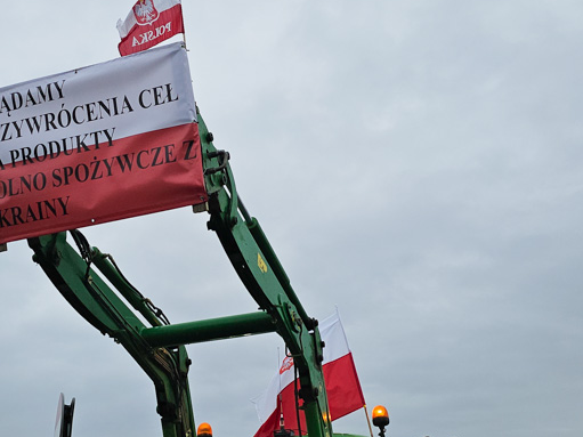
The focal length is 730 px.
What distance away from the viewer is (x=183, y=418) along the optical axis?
7.36m

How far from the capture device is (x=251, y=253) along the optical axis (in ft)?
20.0

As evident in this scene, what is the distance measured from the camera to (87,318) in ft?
21.2

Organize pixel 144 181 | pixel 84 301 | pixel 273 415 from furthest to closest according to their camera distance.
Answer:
pixel 273 415, pixel 84 301, pixel 144 181

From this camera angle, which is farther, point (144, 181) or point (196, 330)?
point (196, 330)

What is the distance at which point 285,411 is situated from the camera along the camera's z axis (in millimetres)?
10167

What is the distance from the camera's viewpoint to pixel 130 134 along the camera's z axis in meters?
5.40

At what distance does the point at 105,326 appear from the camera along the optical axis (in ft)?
21.8

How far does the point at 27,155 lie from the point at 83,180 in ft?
1.89

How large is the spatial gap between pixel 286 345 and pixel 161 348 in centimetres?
144

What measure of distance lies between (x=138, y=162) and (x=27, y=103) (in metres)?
1.16

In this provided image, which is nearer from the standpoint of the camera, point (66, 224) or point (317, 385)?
point (66, 224)

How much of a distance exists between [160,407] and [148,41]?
3.65 meters

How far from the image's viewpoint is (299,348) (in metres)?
6.64

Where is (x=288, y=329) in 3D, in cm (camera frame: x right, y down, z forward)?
(-3, 98, 648)

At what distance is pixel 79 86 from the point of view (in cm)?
565

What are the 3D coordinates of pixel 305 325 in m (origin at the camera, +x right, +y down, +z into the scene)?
(0.13, 1.08, 7.37)

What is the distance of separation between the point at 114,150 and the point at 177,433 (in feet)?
10.6

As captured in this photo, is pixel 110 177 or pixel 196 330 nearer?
pixel 110 177

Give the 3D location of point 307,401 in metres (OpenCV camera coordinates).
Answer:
(0.14, 1.64, 6.52)

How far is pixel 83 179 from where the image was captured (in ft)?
17.8

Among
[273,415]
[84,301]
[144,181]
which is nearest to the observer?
[144,181]

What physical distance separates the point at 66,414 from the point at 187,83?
9.04ft
